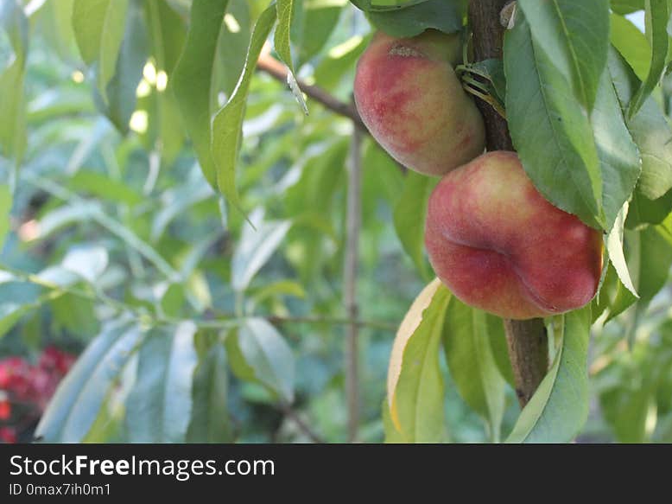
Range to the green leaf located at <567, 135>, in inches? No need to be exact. 17 in
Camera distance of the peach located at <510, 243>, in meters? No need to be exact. 0.45 m
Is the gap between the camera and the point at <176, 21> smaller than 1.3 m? yes
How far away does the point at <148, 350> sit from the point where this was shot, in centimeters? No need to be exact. 65 cm
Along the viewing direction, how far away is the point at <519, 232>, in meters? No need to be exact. 0.45 m
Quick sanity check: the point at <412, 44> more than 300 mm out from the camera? yes
